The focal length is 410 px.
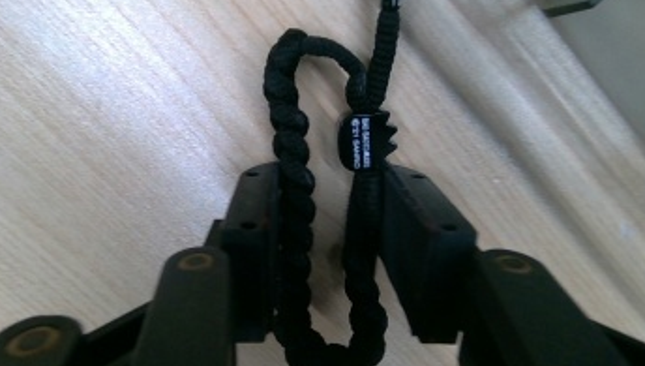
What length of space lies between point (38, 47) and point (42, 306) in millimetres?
73

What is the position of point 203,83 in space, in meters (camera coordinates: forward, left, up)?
(0.100, 0.030, 0.025)

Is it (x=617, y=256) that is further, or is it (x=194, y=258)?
(x=617, y=256)

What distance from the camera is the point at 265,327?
71mm

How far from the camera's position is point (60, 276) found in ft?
0.367

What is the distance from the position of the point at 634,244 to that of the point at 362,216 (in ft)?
0.269

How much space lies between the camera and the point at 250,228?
0.225ft

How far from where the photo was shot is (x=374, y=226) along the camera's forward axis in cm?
9.0

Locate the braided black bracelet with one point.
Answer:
(304,203)

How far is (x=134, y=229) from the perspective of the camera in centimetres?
10.9

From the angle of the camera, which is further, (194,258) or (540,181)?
(540,181)

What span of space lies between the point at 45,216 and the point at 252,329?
0.075m

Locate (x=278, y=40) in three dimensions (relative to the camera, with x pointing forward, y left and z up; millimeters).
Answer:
(96, 11, 34)

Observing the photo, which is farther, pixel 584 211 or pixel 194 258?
pixel 584 211

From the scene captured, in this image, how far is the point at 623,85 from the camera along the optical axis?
10.5 cm

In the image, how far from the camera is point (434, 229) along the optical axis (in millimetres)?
69

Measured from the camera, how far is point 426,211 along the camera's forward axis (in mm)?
75
